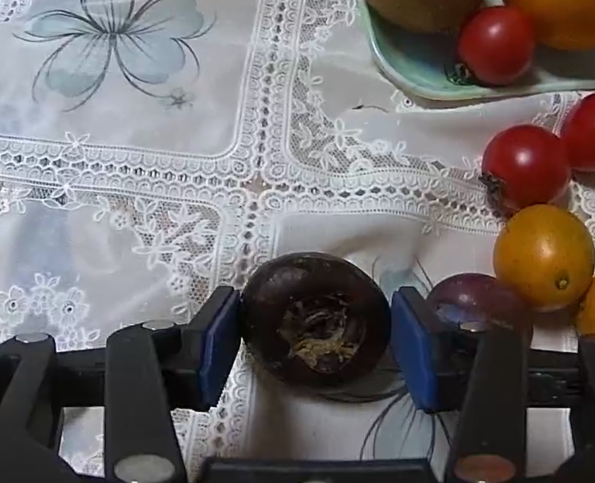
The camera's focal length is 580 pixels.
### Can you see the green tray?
Yep.

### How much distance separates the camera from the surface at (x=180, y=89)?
207 millimeters.

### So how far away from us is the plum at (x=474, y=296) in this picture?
177 millimeters.

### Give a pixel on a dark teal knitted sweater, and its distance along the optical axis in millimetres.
I can't tell, because I don't see any dark teal knitted sweater.

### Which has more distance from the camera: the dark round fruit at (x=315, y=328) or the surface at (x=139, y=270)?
The surface at (x=139, y=270).

